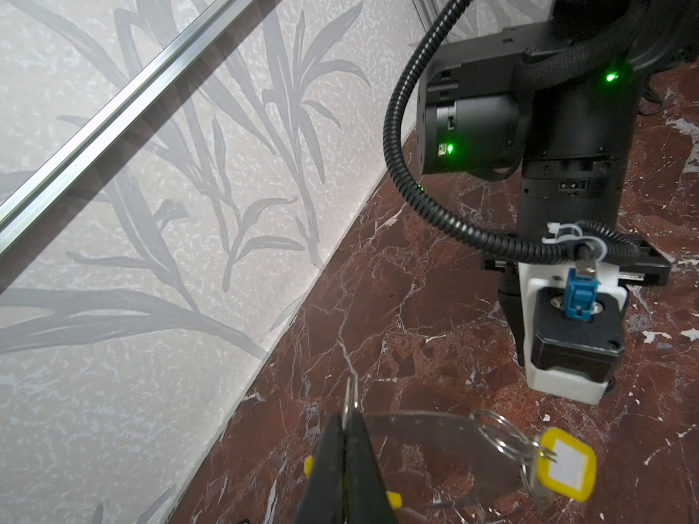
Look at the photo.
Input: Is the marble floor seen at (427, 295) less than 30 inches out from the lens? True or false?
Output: true
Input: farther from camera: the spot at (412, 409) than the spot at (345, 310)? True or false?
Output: false
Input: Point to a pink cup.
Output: not in frame
